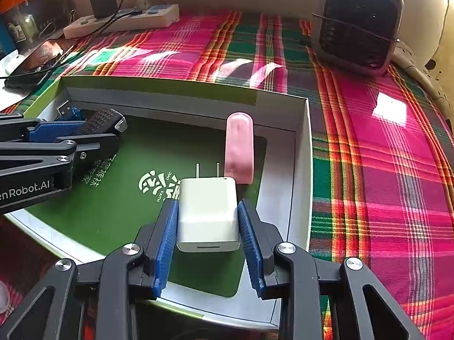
### Can I get the width of the pink clip? Roughly is fine. Use a full sentence.
The real-world width of the pink clip is close to 2 cm.

### Report the depth value at the grey fan heater. Roughly is fine. Use a full sentence.
The grey fan heater lies at roughly 20 cm from the camera.

### What's the 3D distance the pink clip located at (239, 148) to the white wall charger located at (207, 215)? Roughly is fine. Use a full sentence.
The estimated distance from the white wall charger to the pink clip is 5 cm.

### Who's farther from the camera here, the white wall charger or the pink clip? Use a full sentence.
Between the pink clip and the white wall charger, the one that lies farther from the camera is the pink clip.

